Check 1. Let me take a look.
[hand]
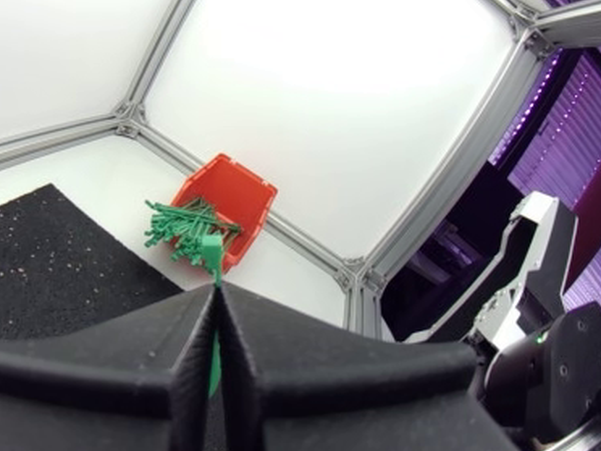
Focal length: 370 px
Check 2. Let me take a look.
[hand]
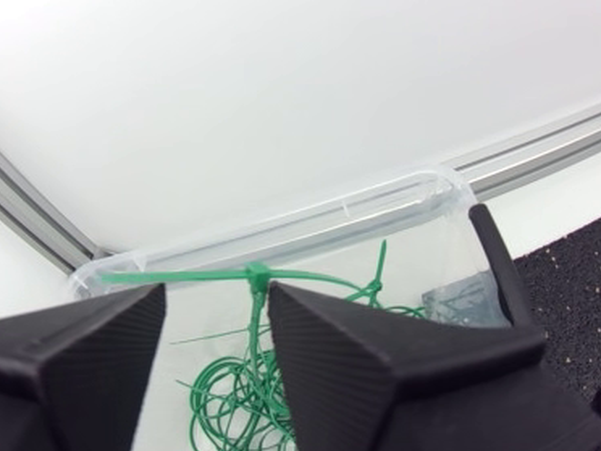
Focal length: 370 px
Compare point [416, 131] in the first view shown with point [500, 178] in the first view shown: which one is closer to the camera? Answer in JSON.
{"value": "point [416, 131] in the first view shown"}
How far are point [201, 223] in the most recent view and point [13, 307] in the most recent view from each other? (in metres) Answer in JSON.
{"value_m": 0.236}
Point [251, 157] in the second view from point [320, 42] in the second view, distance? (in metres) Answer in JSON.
{"value_m": 0.131}
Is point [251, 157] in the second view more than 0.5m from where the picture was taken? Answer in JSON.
{"value": false}
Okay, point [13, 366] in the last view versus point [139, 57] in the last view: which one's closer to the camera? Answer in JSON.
{"value": "point [13, 366] in the last view"}
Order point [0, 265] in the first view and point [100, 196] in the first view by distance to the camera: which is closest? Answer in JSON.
{"value": "point [0, 265] in the first view"}
